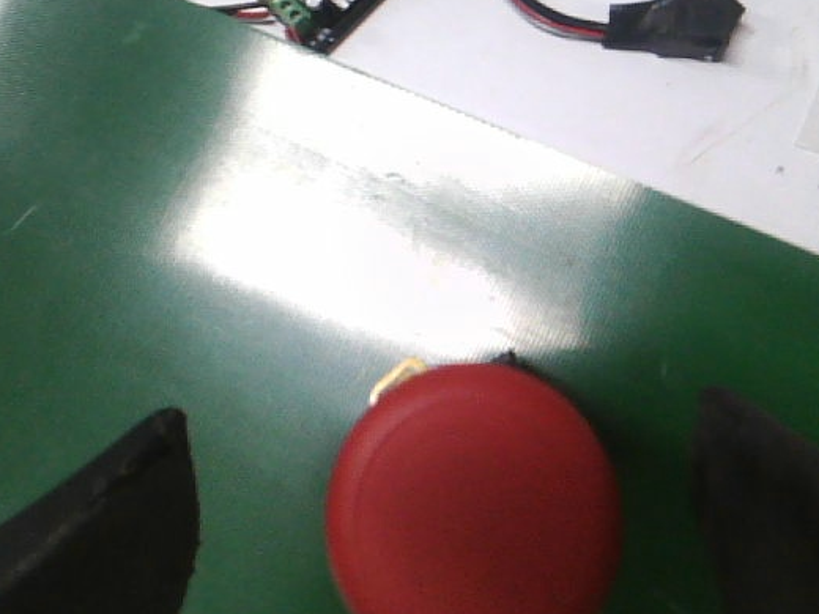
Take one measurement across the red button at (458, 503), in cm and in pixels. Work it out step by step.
Real size ≈ 4.7 cm
Edges: (328, 503), (618, 503)
Apparent size = 618 − 328 = 290 px
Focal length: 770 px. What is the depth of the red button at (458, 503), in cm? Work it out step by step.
Depth = focal length × real size ÷ apparent size = 770 × 4.7 ÷ 290 = 12.5 cm
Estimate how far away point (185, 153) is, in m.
0.19
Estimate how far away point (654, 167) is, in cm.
24.9
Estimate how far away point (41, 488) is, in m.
0.18
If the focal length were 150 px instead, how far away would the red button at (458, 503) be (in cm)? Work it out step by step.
Depth = focal length × real size ÷ apparent size = 150 × 4.7 ÷ 290 = 2.4 cm
